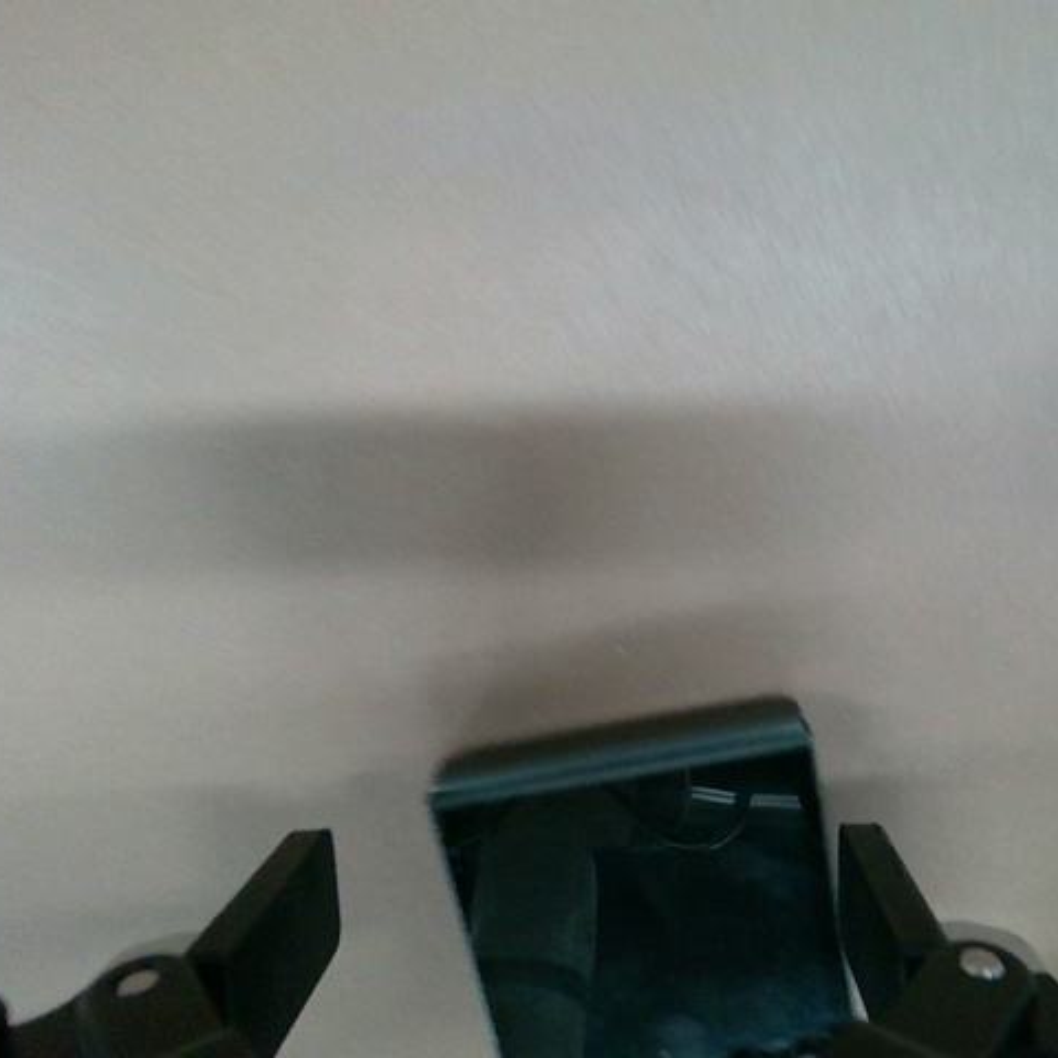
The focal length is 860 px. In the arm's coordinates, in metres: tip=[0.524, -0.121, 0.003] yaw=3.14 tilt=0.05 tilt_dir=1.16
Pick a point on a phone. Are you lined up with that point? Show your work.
Phone: pixel (640, 904)
Spot straight below the gripper: (588, 843)
Gap right in the picture ≈ 0.010 m
Gap up in the picture ≈ -0.013 m
Picture right, in the arm's axes = (cos(yaw), sin(yaw)) = (cos(3.14), sin(3.14)) = (-1.000, 0.002)
Picture up, in the arm's axes = (-sin(yaw), cos(yaw)) = (-0.002, -1.000)
Move = gap right × picture right + gap up × picture up = 0.010 × (-1.000, 0.002) + (-0.013) × (-0.002, -1.000) = (-0.010, 0.013) m
New position = tip + move = (0.524, -0.121) + (-0.010, 0.013) = (0.514, -0.108) m
Distance to move = √((-0.010)² + 0.013²) = 0.016 m
Lined up (within 0.02 m)? 0.016 < 0.02, so yes
